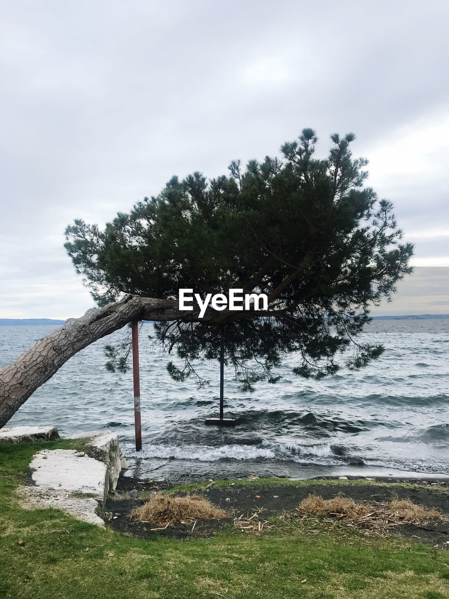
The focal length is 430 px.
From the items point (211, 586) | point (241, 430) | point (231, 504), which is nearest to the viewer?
point (211, 586)

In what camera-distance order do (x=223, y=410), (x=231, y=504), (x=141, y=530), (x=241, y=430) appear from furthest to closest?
(x=223, y=410) > (x=241, y=430) > (x=231, y=504) > (x=141, y=530)

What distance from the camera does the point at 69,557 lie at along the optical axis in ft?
15.4

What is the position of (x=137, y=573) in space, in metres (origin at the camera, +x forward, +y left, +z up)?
(4.42, 0.89, -2.80)

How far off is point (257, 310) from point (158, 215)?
426 centimetres

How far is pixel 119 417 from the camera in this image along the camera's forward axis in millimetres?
19703

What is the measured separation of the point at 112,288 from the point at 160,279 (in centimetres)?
268

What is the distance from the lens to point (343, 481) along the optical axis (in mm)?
9484

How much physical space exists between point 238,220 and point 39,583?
8699mm

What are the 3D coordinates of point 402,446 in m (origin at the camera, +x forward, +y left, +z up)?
(14.58, -6.01, -4.94)

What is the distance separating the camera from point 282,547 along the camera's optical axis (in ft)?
17.1

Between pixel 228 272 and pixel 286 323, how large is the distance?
315 cm

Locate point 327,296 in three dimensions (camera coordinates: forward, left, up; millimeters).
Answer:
(13039, -3107, 92)

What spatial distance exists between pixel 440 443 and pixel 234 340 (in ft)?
25.7

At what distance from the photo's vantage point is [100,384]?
32.5 m

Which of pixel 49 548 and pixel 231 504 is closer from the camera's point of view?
pixel 49 548

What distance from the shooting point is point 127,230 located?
15141mm

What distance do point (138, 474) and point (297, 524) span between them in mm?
5886

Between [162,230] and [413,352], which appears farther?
[413,352]

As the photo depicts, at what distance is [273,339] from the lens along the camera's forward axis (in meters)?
14.8

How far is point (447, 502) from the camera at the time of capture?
8.10 meters

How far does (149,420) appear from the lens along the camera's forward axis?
1881 centimetres

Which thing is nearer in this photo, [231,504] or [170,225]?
[231,504]
